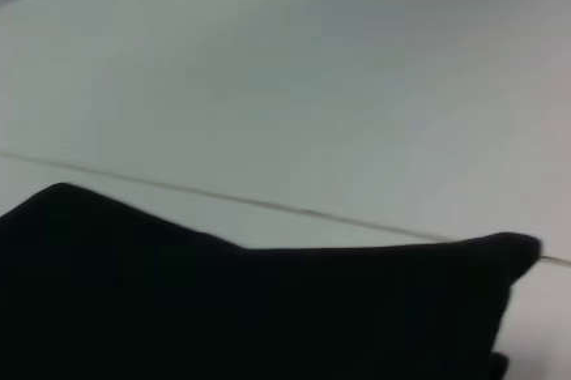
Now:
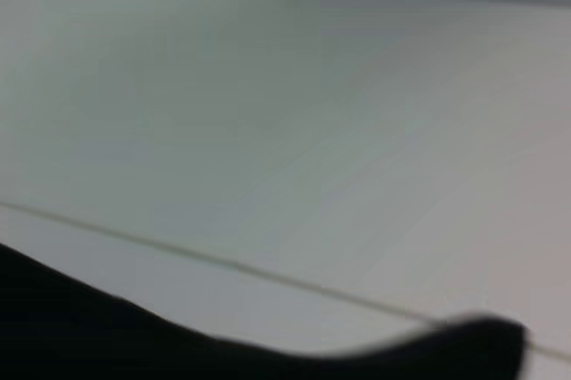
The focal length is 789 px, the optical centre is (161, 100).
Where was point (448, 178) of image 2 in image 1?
[504, 125]
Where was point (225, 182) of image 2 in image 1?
[299, 143]
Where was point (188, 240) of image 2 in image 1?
[267, 191]
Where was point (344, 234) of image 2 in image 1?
[404, 177]
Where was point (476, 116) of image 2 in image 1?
[536, 70]
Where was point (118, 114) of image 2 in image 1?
[203, 94]
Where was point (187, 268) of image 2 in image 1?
[266, 212]
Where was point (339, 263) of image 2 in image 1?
[398, 200]
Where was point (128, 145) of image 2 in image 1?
[213, 119]
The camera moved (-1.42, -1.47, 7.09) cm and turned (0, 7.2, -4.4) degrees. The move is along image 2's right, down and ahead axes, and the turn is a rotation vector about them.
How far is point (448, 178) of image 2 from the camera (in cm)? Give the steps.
Match in image 1: (504, 125)
Lens distortion: small
With the camera's turn undone = (504, 125) rotated by (0, -7.2, 4.4) degrees = (389, 145)
Disparity in x = 389 - 448 = -59 px
Pixels from centre = 389 - 161 = 228 px
Depth = (focal length × move right - pixels from centre × move ahead) / disparity = (789 × (-1.42) - 228 × 7.09) / (-59) = (-1120.38 - 1616.52) / (-59) = -2736.9 / (-59) = 46.4 cm
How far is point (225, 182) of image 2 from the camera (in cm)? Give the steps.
Match in image 1: (299, 143)
Lens distortion: small
With the camera's turn undone = (299, 143) rotated by (0, -7.2, 4.4) degrees = (195, 149)
Disparity in y = 149 - 182 = -33 px
Pixels from centre = 149 - 100 = 49 px
Depth = (focal length × move down - pixels from centre × move ahead) / disparity = (789 × (-1.47) - 49 × 7.09) / (-33) = (-1159.83 - 347.41) / (-33) = -1507.24 / (-33) = 45.7 cm
